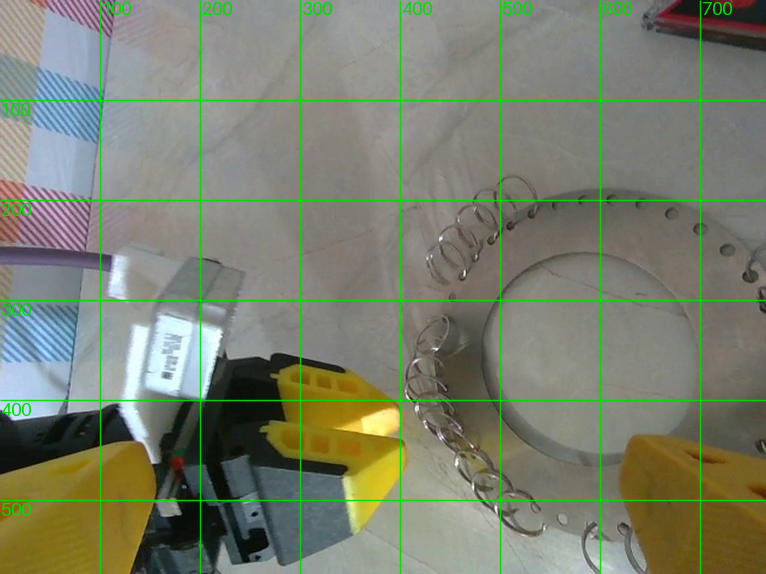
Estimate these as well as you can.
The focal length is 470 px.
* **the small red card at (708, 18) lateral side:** Right.
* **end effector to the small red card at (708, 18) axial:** 12.8 cm.
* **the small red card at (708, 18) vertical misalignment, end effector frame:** Up: 8.6 cm.
